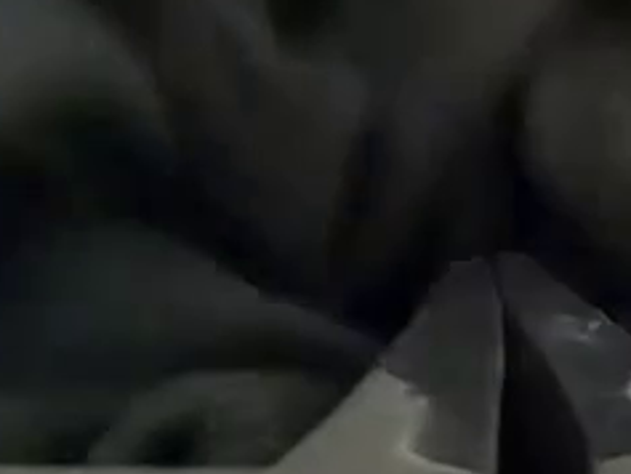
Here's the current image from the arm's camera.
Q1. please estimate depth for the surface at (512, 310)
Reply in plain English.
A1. The surface at (512, 310) sits 8.5 cm from the camera.

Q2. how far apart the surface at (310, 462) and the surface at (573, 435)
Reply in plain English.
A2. The estimated distance from the surface at (573, 435) to the surface at (310, 462) is 2.1 cm.

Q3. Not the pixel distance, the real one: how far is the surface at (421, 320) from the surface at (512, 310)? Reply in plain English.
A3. A string stretched from the surface at (421, 320) to the surface at (512, 310) would measure 0.9 cm.

